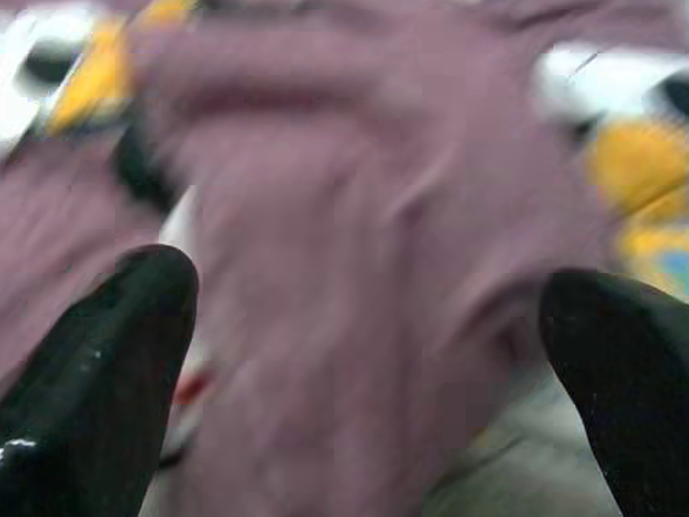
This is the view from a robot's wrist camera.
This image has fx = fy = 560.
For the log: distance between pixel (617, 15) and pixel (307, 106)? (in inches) 17.6 in
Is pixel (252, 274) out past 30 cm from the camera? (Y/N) N
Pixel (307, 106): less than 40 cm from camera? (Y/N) Y
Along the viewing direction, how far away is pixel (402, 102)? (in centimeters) 18.5 cm
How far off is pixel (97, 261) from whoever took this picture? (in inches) 7.6 in
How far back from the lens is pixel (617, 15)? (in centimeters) 50.5 cm
